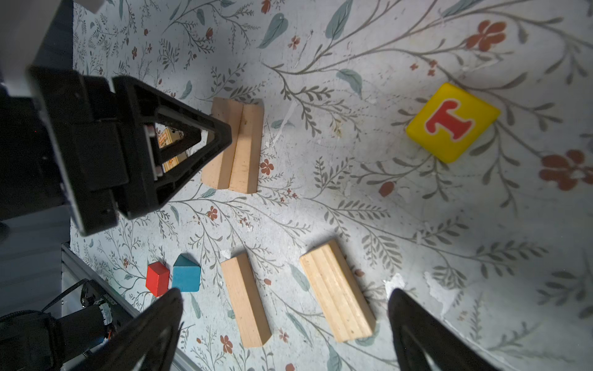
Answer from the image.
To find the grooved tan plank at (337, 291) in the image after spotting the smooth tan plank at (246, 298), should I look right or left? -> right
To drag a cursor across this photo from the smooth tan plank at (246, 298) to the grooved tan plank at (337, 291), which way would you move the mouse, left or right? -> right
